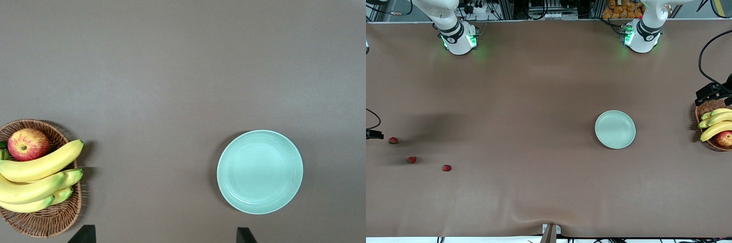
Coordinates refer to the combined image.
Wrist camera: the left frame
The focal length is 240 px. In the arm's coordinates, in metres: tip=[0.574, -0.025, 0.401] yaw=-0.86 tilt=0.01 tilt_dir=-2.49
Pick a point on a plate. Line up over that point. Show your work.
Plate: pixel (260, 171)
Spot straight below the gripper: (177, 160)
Gap right in the image ≈ 0.195 m
Gap up in the image ≈ -0.029 m
Image right, in the arm's axes = (cos(yaw), sin(yaw)) = (cos(-0.86), sin(-0.86)) = (0.652, -0.758)
Image up, in the arm's axes = (-sin(yaw), cos(yaw)) = (0.758, 0.652)
Move = gap right * image right + gap up * image up = 0.195 * (0.652, -0.758) + (-0.029) * (0.758, 0.652) = (0.105, -0.167) m
Target = tip + move = (0.574, -0.025) + (0.105, -0.167) = (0.679, -0.192) m
Distance to move = sqrt(0.105^2 + (-0.167)^2) = 0.197 m
Already lined up (within 0.02 m)? 0.197 >= 0.02, so no
